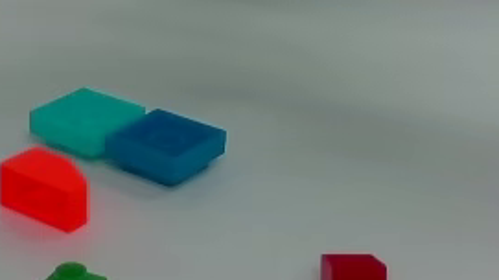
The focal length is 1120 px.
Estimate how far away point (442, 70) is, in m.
0.50
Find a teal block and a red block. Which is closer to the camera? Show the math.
Teal block: at (80, 120), depth ≈ 41.0 cm
Red block: at (43, 185), depth ≈ 36.0 cm
Comparison: 36.0 < 41.0
Closer to the camera: red block
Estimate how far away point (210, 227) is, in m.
0.36
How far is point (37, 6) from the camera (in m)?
0.57
